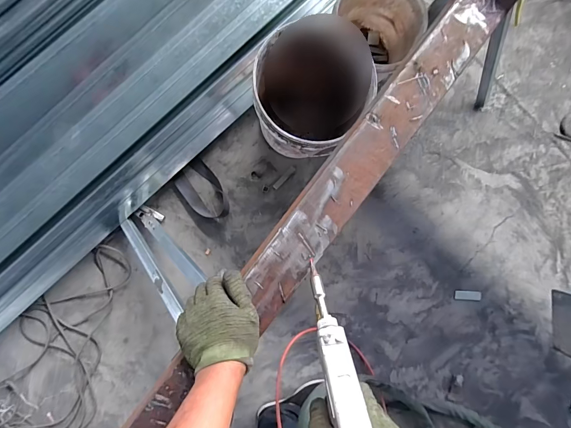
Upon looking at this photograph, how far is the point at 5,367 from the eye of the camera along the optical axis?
107.0cm

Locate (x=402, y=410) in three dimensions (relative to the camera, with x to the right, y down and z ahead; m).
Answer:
(0.418, 0.707, 1.173)

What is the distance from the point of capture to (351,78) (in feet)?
3.181

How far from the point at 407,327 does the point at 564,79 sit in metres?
1.059

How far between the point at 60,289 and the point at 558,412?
74.44 inches

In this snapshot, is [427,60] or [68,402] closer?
[427,60]

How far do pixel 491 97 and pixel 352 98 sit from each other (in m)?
0.541

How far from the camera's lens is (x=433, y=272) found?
1.190 meters

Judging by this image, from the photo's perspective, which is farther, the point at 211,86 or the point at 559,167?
the point at 559,167

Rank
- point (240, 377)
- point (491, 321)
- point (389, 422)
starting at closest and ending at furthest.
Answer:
point (389, 422), point (240, 377), point (491, 321)

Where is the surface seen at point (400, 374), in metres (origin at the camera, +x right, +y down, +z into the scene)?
(0.419, 0.588, 1.192)

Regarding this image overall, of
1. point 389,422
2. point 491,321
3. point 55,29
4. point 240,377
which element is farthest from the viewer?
point 491,321

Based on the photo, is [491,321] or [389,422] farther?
[491,321]

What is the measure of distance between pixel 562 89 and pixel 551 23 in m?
0.236

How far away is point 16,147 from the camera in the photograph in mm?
960

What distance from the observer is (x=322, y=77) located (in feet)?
3.253

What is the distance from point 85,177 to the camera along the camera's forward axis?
997 mm

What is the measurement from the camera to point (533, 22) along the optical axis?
1.143m

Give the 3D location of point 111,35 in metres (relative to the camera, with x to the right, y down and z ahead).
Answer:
(-0.534, -0.549, 0.960)

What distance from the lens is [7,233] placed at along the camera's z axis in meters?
0.990

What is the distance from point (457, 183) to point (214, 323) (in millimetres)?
1052

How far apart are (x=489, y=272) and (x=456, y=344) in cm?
29.5

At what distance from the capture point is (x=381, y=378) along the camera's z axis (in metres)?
1.159
